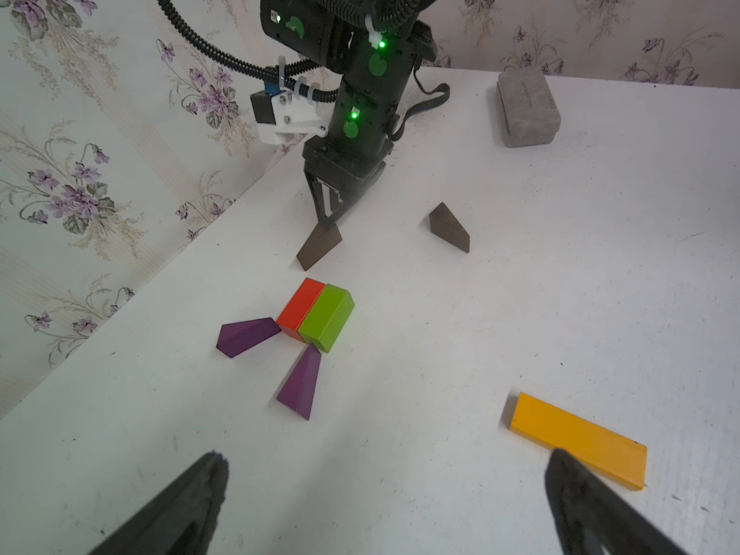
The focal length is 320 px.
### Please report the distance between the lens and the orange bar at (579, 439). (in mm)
~247 millimetres

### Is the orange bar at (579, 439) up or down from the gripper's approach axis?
Down

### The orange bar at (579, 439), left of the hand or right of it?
Right

